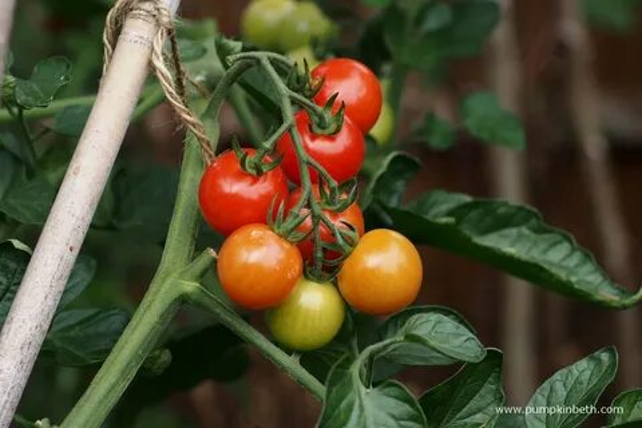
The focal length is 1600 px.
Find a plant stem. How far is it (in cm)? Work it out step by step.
Position in the image: (256, 339)
Edges: (191, 289), (324, 393)
Size in pixels = √((324 − 191)² + (393 − 289)²) = 169 px
Actual size ≈ 5.6 cm
Depth = focal length × actual size / size in pixels = 1600 × 5.6 / 169 = 53.0 cm
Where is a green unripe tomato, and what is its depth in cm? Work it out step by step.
Position in the image: (308, 316)
Edges: (274, 337), (340, 294)
Size in pixels = √((340 − 274)² + (337 − 294)²) = 79 px
Actual size ≈ 2.7 cm
Depth = focal length × actual size / size in pixels = 1600 × 2.7 / 79 = 54.7 cm
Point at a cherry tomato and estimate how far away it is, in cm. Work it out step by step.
Position in the image: (324, 150)
Edges: (277, 149), (364, 151)
Size in pixels = √((364 − 277)² + (151 − 149)²) = 87 px
Actual size ≈ 3.0 cm
Depth = focal length × actual size / size in pixels = 1600 × 3.0 / 87 = 55.2 cm
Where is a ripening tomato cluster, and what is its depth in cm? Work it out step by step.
Position in the image: (282, 260)
Edges: (301, 348), (320, 64)
Size in pixels = √((320 − 301)² + (348 − 64)²) = 285 px
Actual size ≈ 9.6 cm
Depth = focal length × actual size / size in pixels = 1600 × 9.6 / 285 = 53.9 cm
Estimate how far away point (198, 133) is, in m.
0.559
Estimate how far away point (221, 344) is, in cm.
64.5
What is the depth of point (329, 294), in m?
0.546
